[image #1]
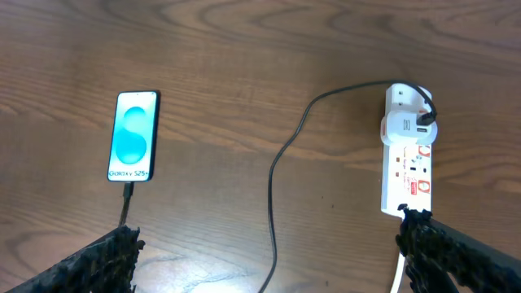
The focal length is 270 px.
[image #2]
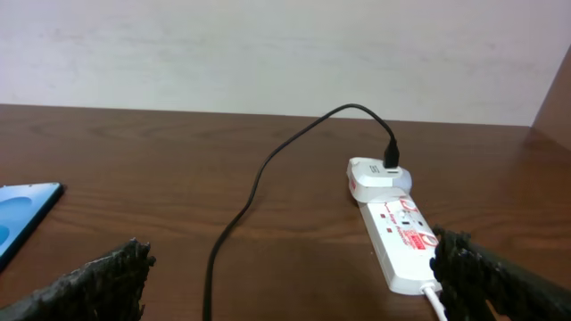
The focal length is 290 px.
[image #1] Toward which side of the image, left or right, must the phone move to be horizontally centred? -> right
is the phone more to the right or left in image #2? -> left
